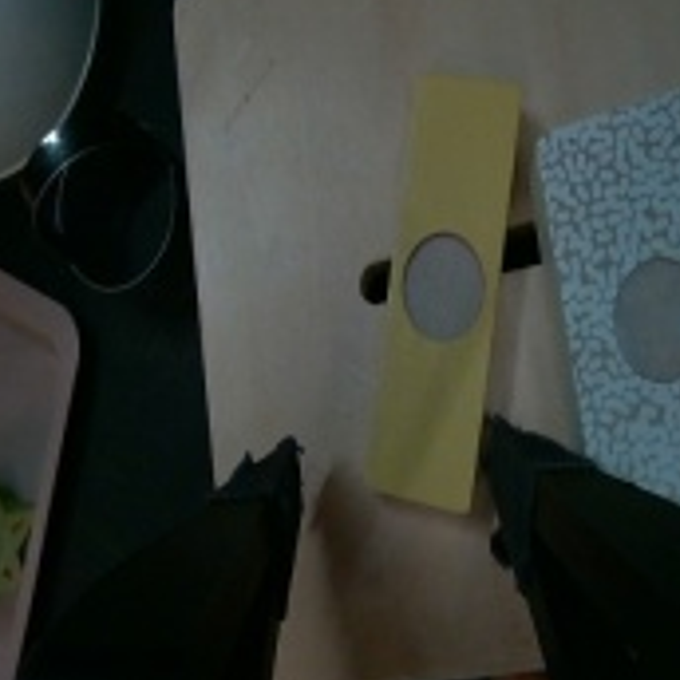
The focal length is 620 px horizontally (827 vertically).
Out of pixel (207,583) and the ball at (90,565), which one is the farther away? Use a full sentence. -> I'd need a view that shows the ball, and this one doesn't.
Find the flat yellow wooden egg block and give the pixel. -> (440,294)
